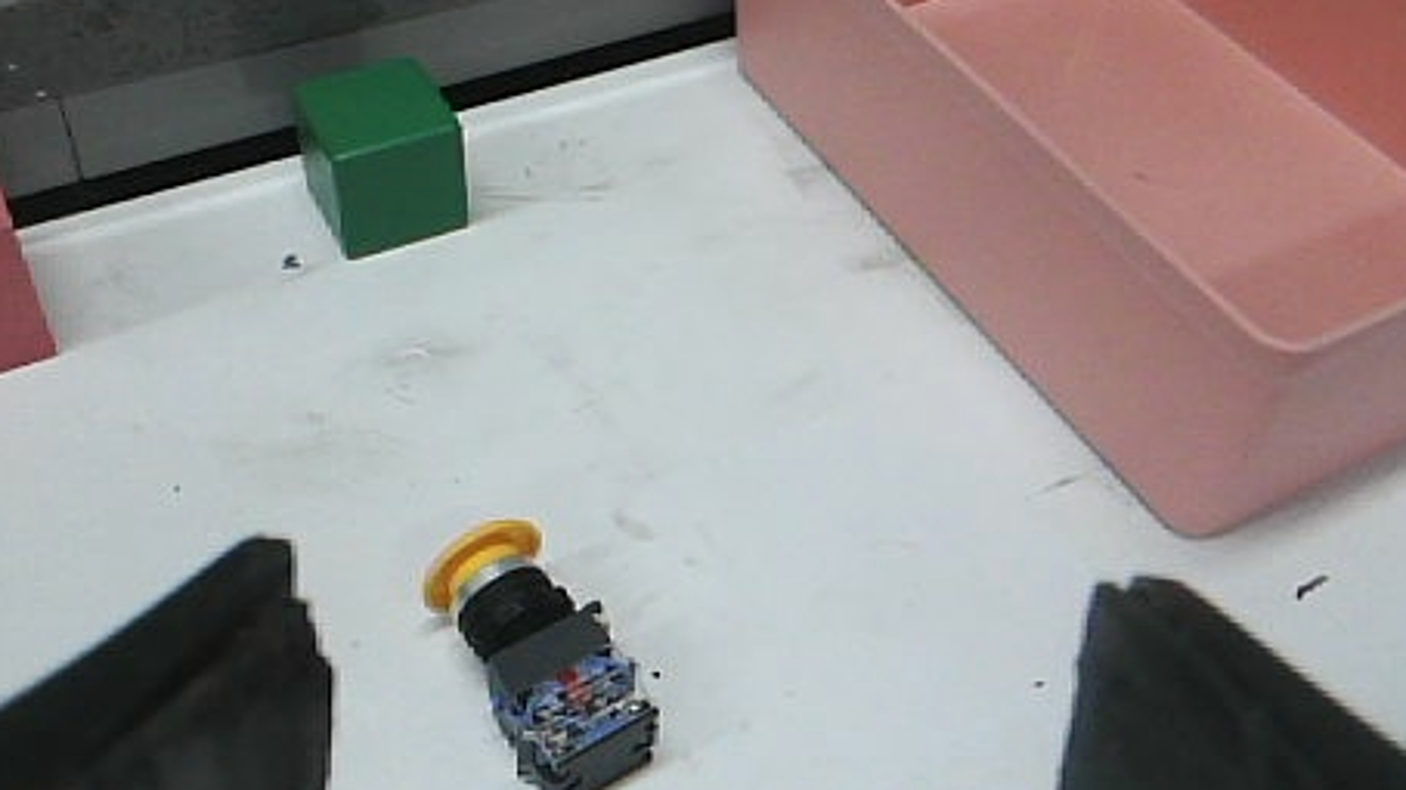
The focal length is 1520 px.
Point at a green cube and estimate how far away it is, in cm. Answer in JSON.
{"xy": [379, 128], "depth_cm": 54.2}
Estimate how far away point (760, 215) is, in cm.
59.6
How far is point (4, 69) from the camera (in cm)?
52.0
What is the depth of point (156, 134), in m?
0.569
